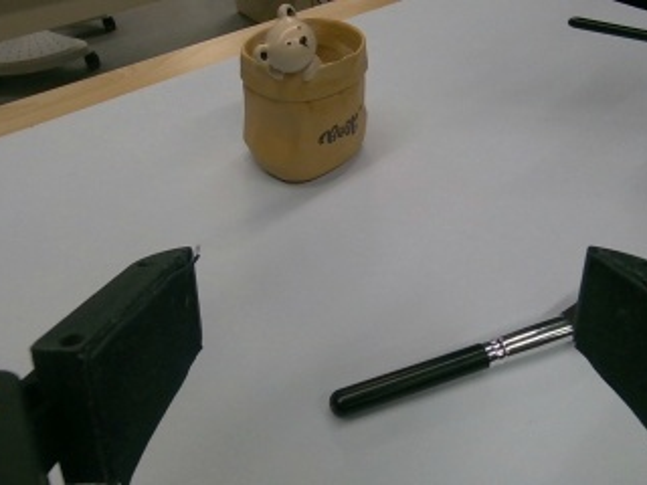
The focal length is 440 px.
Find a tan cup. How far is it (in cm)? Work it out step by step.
Position in the image: (304, 116)
Opposite edges: (245, 100), (362, 100)
Size in pixels = 362 − 245 = 117 px
Real size ≈ 7.3 cm
Distance from the camera = focal length × real size ÷ size in pixels = 440 × 7.3 ÷ 117 = 27.5 cm
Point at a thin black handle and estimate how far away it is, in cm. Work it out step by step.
Position in the image: (360, 397)
Opposite edges: (330, 406), (485, 355)
Size in pixels = √((485 − 330)² + (406 − 355)²) = 163 px
Real size ≈ 7.4 cm
Distance from the camera = focal length × real size ÷ size in pixels = 440 × 7.4 ÷ 163 = 20.0 cm
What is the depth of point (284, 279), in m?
0.241
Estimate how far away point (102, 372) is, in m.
0.062
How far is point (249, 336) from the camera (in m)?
0.218
